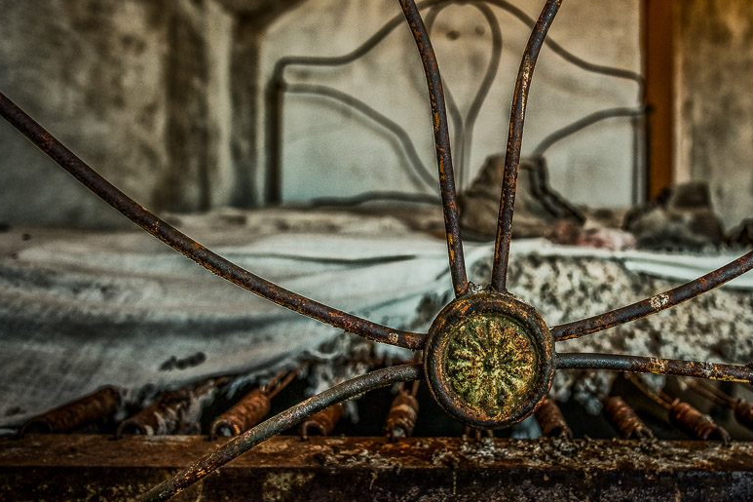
- Of the green corroded metal disc and the decorative metal headboard, which sits deeper in the scene?
- The decorative metal headboard is further away.
- distance camera the point at (130, 400)
- Around 79.1 cm.
- Camera-to-point at (69, 492) range?
- I'd say 52.4 cm.
- Please report the distance between the lens and the point at (247, 339).
- Approximately 93.1 cm.
